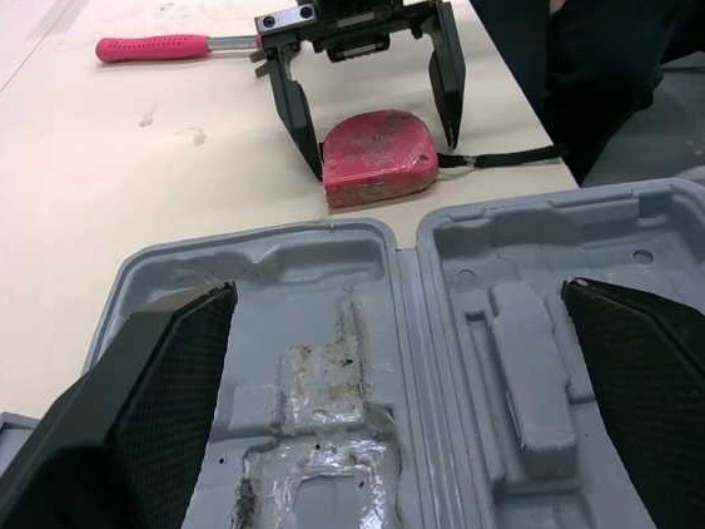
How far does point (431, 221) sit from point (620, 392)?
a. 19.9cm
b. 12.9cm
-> b
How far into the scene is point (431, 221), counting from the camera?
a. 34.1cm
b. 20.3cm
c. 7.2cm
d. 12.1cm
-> b
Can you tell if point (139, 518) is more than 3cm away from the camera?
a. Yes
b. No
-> a
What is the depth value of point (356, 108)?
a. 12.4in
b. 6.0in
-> a
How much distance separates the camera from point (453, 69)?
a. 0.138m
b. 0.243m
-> b
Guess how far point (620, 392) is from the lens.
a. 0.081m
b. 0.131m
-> a
